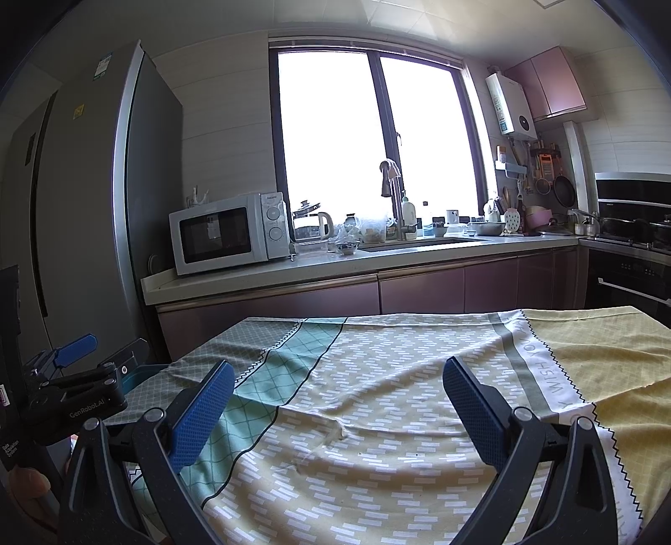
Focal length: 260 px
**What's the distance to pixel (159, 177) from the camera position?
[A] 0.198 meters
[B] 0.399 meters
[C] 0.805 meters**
[C]

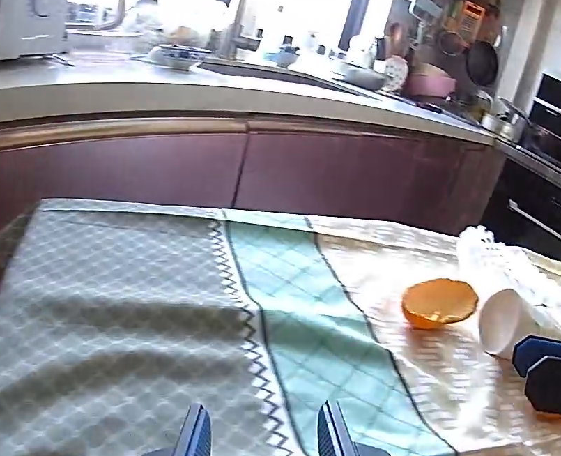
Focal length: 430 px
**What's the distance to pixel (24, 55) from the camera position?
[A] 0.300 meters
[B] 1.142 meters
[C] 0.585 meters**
[C]

